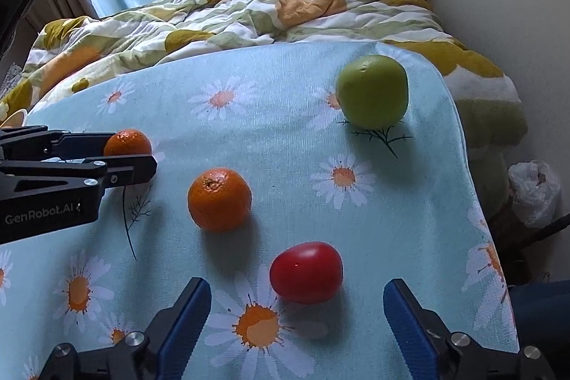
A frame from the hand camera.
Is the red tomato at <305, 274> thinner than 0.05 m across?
Yes.

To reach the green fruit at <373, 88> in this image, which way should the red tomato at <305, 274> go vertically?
Up.

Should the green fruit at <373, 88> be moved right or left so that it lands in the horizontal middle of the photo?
Left.

